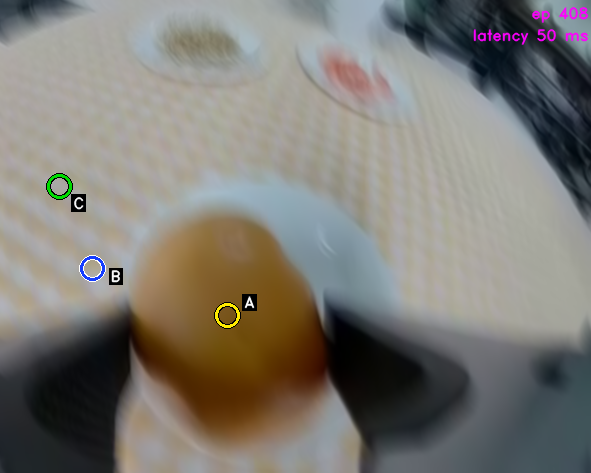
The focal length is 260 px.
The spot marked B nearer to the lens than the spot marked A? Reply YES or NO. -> NO
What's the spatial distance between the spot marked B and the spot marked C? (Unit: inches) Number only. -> 2.5
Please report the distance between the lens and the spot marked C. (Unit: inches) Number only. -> 4.9
